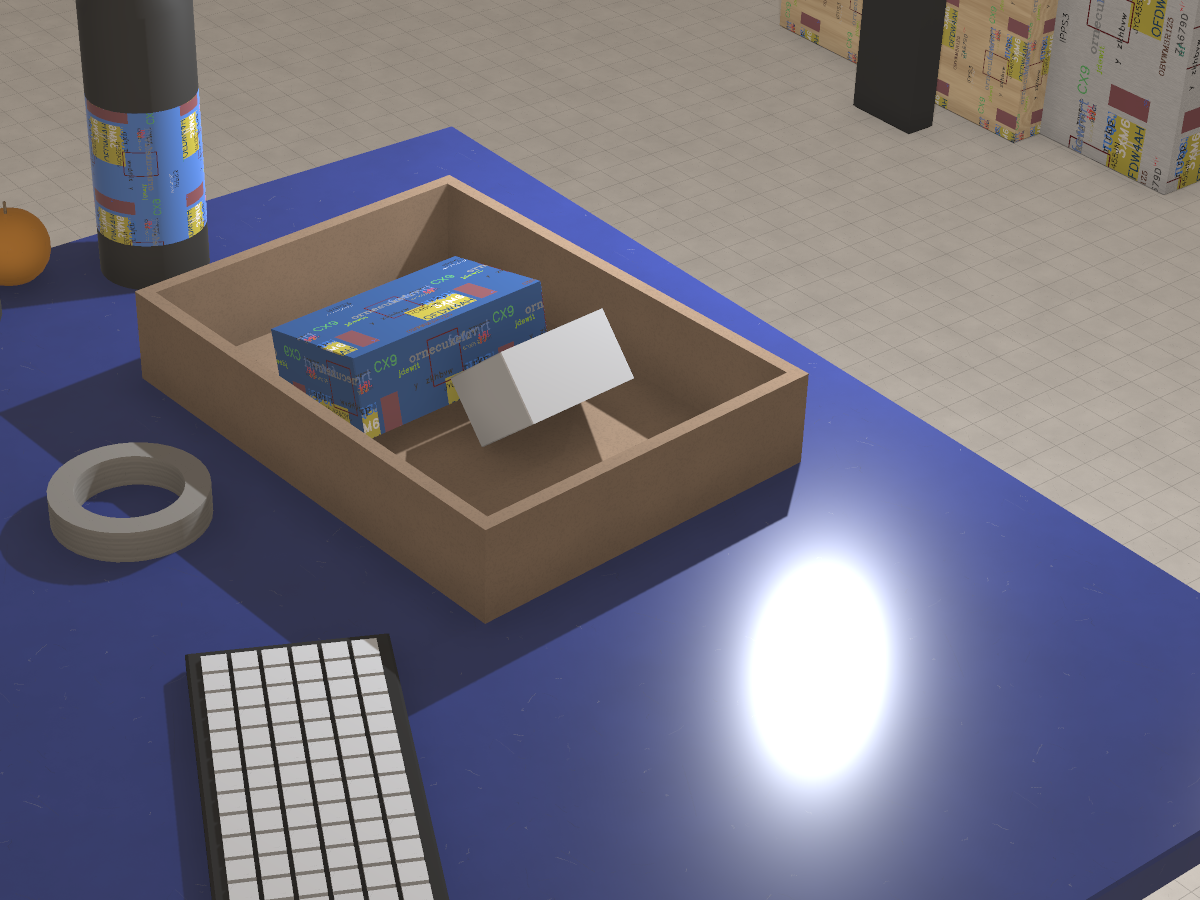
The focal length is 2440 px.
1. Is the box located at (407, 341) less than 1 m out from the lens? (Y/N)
N.
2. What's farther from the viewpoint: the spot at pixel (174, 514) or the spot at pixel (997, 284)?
The spot at pixel (997, 284).
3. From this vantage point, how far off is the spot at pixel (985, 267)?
~3.63 m.
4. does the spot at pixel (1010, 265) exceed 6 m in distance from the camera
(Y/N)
N.
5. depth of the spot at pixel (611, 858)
~1.42 m.
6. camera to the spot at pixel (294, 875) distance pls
~1.38 m.
